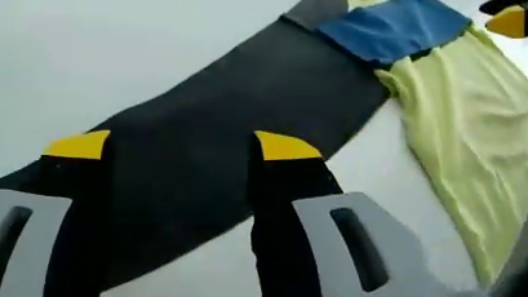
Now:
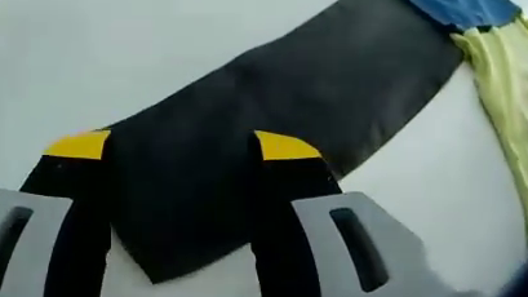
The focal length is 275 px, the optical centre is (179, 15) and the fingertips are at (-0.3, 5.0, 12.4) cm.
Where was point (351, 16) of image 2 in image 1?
[248, 62]
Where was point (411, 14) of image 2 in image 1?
[327, 52]
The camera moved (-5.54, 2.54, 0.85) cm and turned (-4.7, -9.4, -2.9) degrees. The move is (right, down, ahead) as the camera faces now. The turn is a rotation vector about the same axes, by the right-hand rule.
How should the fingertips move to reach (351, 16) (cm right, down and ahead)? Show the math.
Same point in image 1: (248, 62)
Lens distortion: too large to triangulate
Estimated depth ≈ 20.7 cm
Right of the camera ≈ 15.1 cm
Down from the camera ≈ 0.1 cm
From the fingertips = (right, down, depth) - fingertips = (15.1, 0.1, 20.7) - (-0.3, 5.0, 12.4) = (15.4, -4.9, 8.3) cm
Between the fingers? no
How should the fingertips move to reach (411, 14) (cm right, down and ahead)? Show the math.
Same point in image 1: (327, 52)
Lens distortion: too large to triangulate
Estimated depth ≈ 19.9 cm
Right of the camera ≈ 22.8 cm
Down from the camera ≈ 0.0 cm
From the fingertips = (right, down, depth) - fingertips = (22.8, 0.0, 19.9) - (-0.3, 5.0, 12.4) = (23.1, -5.0, 7.5) cm
Between the fingers? no
